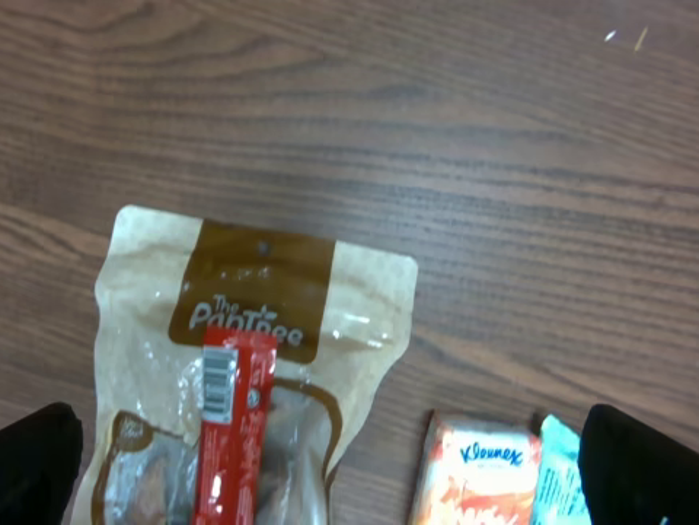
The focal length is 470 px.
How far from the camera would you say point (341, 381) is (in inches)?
8.79

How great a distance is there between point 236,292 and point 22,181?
127mm

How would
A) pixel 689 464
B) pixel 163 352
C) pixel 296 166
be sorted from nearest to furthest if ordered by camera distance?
pixel 689 464, pixel 163 352, pixel 296 166

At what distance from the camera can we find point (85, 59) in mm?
234

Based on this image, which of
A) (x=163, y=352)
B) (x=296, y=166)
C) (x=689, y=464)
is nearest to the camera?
(x=689, y=464)

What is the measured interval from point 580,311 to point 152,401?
0.730 feet

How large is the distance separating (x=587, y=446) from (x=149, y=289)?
0.632 ft

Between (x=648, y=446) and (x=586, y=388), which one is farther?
(x=586, y=388)

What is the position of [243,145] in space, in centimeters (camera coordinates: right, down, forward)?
(-5.5, -6.0, 24.1)

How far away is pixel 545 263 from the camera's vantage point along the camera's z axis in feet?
0.835

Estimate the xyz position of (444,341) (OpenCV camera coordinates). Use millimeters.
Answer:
(50, 42, 251)

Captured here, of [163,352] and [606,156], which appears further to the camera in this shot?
[606,156]

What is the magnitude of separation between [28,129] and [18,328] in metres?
0.103

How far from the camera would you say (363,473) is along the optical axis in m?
0.248

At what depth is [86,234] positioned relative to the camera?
23.5cm

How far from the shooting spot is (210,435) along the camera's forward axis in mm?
207

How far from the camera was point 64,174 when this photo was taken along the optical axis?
9.21 inches

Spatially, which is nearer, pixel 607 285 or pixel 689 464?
pixel 689 464

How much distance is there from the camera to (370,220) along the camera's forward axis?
0.810ft

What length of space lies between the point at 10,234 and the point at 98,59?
0.329 ft

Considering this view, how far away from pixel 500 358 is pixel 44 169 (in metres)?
0.256

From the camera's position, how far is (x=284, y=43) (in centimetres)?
24.2

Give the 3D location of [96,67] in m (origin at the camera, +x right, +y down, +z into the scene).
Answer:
(-0.130, -0.100, 0.235)
